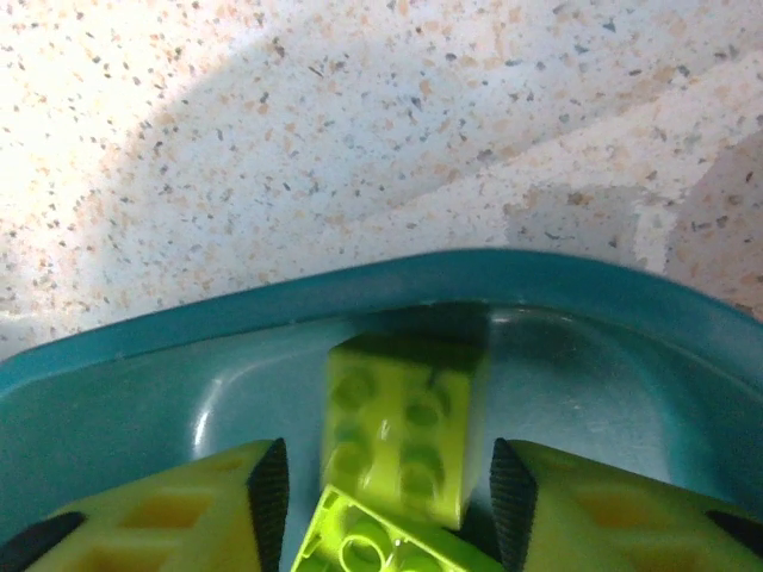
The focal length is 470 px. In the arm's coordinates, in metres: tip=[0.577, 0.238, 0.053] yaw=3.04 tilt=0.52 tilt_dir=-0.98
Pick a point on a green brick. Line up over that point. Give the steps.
Green brick: at (405, 422)
Spot straight below the gripper: (412, 437)
Error right in the picture: about -0.001 m
Error up in the picture: about 0.004 m
Picture right, in the arm's axes = (cos(yaw), sin(yaw)) = (cos(3.04), sin(3.04)) = (-0.995, 0.101)
Picture up, in the arm's axes = (-sin(yaw), cos(yaw)) = (-0.101, -0.995)
Move = error right * picture right + error up * picture up = -0.001 * (-0.995, 0.101) + 0.004 * (-0.101, -0.995) = (0.001, -0.004) m
New position = tip + move = (0.577, 0.238) + (0.001, -0.004) = (0.578, 0.234) m
Distance to move = sqrt(0.001^2 + (-0.004)^2) = 0.004 m
Lined up to begin with (within 0.02 m)? 0.004 < 0.02, so yes
